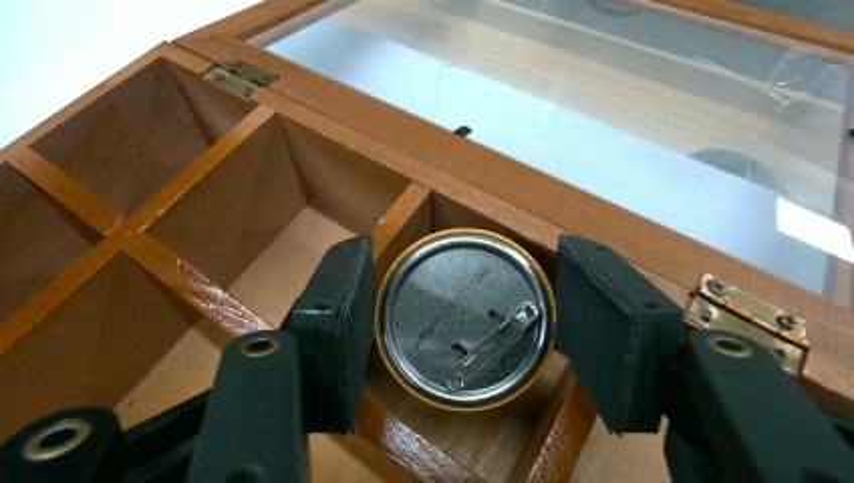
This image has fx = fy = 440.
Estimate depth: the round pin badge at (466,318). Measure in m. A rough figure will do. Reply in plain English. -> Looking through the camera, the round pin badge at (466,318) is about 0.09 m away.
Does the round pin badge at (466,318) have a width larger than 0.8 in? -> Yes
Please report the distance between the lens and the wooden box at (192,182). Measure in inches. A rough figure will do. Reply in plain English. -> Looking through the camera, the wooden box at (192,182) is about 5 in away.
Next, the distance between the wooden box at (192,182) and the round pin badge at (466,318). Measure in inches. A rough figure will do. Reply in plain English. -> The round pin badge at (466,318) lies at a distance from the wooden box at (192,182) of about 4 in.
